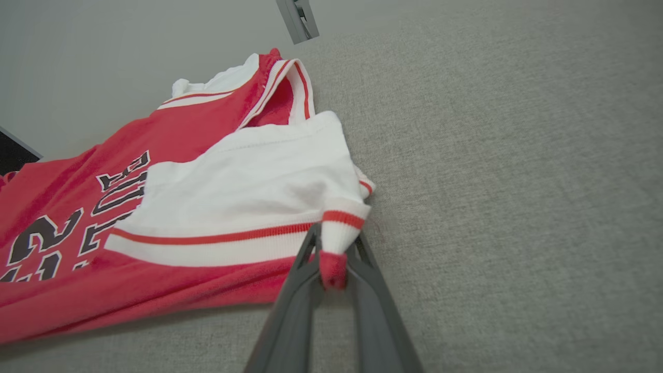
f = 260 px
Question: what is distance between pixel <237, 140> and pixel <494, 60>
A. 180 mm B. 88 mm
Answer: A.

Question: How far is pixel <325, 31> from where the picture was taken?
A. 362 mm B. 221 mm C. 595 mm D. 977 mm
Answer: C.

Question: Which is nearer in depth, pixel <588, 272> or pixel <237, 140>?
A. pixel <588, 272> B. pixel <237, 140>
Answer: A.

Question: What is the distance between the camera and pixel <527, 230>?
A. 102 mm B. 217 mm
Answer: A.

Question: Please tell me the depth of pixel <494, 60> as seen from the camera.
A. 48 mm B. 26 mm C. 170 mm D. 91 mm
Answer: C.

